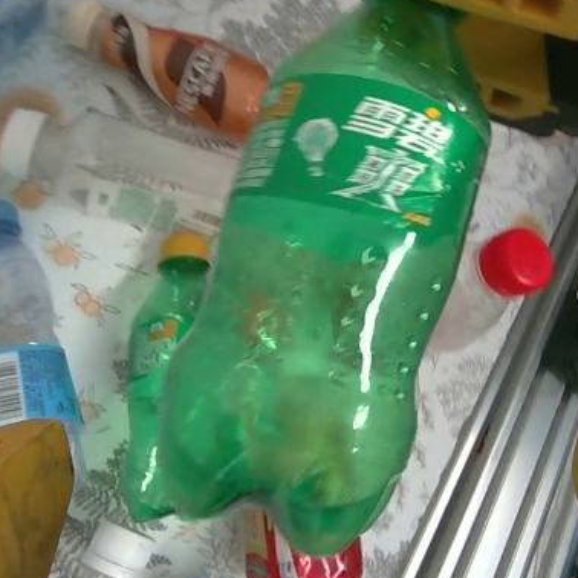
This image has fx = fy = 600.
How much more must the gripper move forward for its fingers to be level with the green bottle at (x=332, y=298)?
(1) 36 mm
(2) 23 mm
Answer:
1
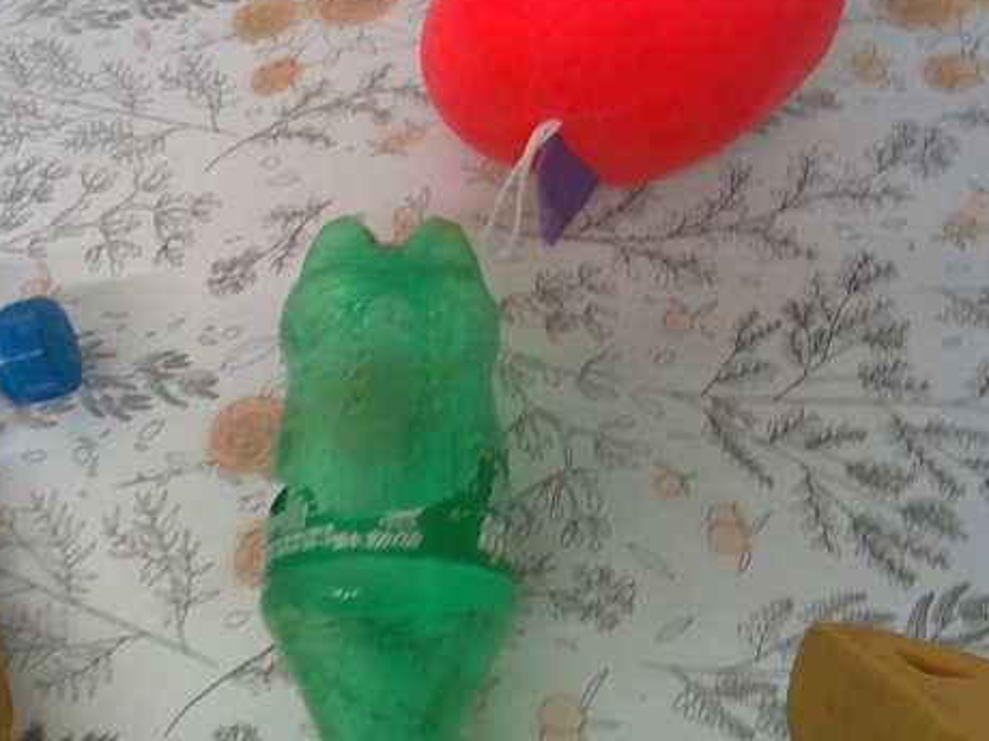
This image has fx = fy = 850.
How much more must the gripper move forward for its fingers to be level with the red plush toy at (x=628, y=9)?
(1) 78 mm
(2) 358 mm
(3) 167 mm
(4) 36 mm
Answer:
3
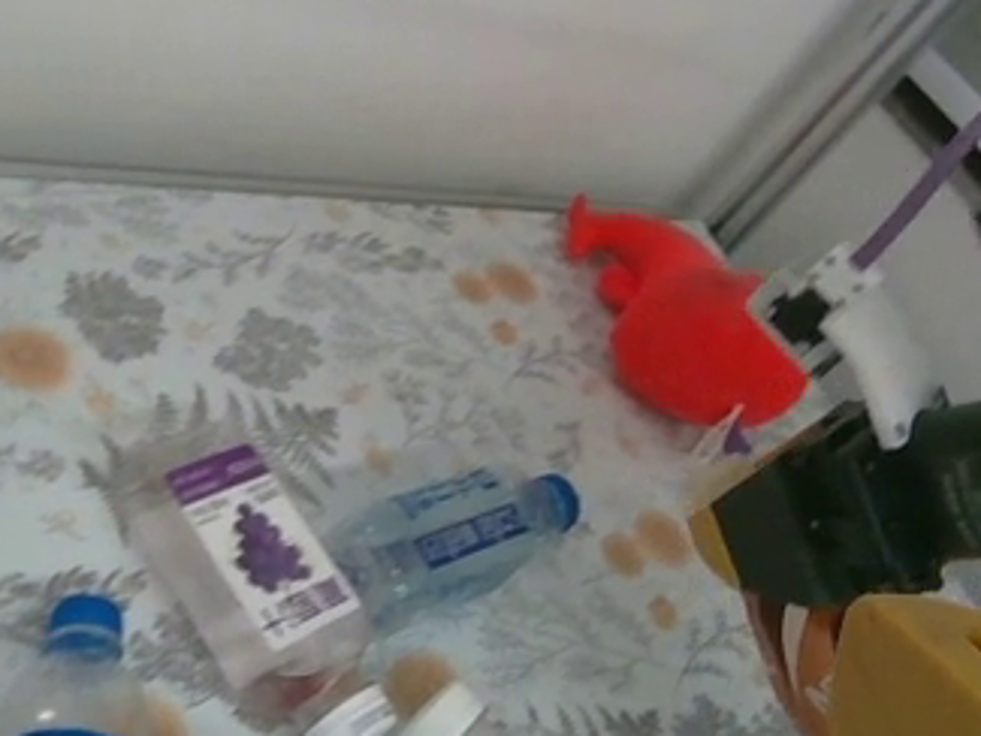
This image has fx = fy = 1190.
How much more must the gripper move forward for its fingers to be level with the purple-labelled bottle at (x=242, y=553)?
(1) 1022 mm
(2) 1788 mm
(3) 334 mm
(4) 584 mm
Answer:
3
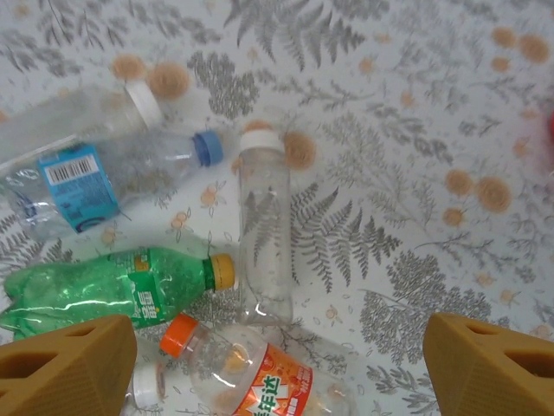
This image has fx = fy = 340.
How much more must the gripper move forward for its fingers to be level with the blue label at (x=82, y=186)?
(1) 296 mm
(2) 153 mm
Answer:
2
